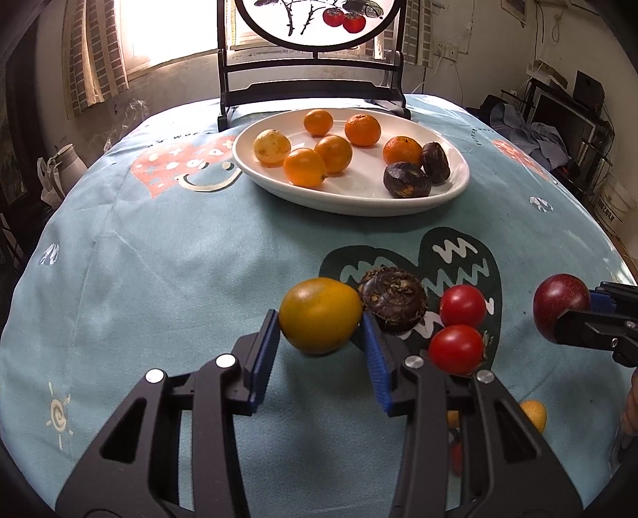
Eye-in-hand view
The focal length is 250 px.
| depth at the smooth yellow-orange fruit at column 319, row 314 | 10.4 cm. |
| camera range to the teal cloth tabletop at column 179, row 271 | 15.0 cm. |
| measured distance the teal cloth tabletop at column 179, row 271 to the smooth yellow-orange fruit at column 319, row 314 | 10.9 cm. |
| the smooth yellow-orange fruit at column 319, row 314 width (real) | 3.7 cm. |
